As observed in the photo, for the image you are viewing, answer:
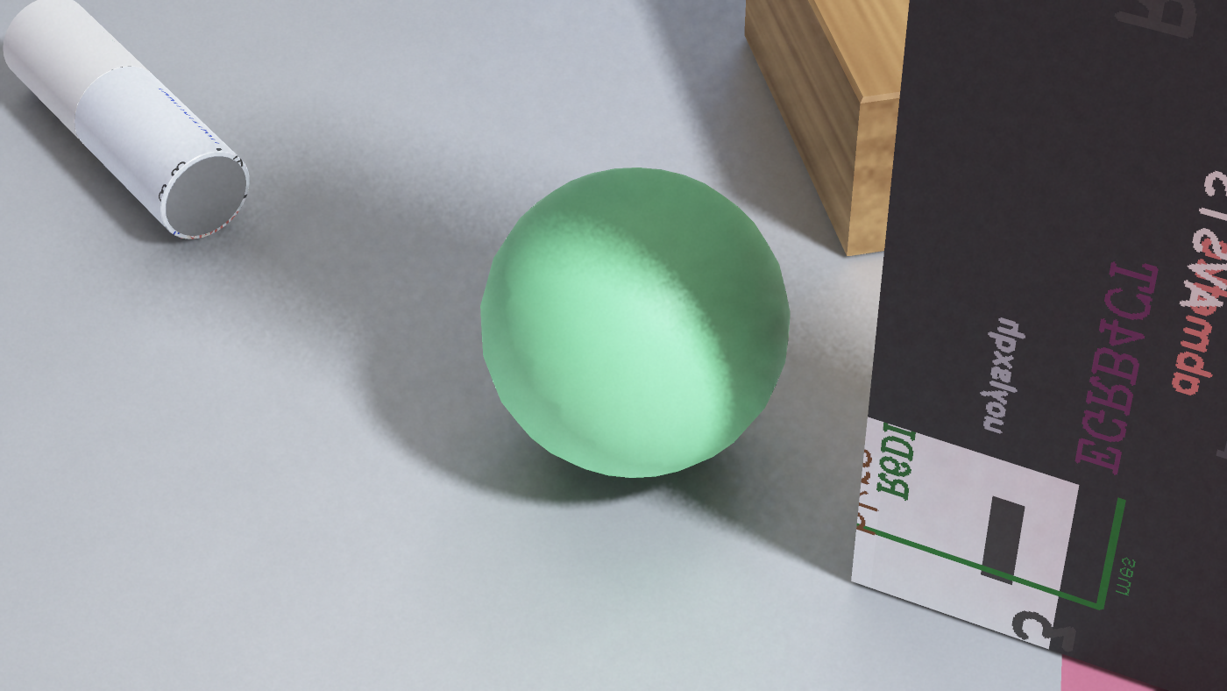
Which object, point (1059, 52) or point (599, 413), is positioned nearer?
point (1059, 52)

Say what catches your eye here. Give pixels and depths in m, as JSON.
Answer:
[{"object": "battery", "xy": [126, 117], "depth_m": 0.513}]

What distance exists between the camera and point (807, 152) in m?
0.529

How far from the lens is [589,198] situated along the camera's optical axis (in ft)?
1.436

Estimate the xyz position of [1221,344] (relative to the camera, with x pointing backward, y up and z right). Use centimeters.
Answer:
(-37.4, 0.0, 9.2)

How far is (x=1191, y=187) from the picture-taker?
1.175 ft

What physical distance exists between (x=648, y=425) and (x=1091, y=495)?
78 millimetres

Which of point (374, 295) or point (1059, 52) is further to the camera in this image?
point (374, 295)

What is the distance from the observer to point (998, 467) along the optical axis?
411 millimetres

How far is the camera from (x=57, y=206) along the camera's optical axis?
1.716 feet

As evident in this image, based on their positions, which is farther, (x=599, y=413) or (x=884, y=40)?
(x=884, y=40)

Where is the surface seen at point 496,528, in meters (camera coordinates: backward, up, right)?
(-0.455, -0.034, -0.022)

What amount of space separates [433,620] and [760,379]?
7.2 cm

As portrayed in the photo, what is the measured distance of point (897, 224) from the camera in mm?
387

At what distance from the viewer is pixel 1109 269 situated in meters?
0.374

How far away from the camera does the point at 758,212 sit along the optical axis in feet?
1.713

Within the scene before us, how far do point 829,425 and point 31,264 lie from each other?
6.62 inches

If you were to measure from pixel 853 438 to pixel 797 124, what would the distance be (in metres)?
0.089
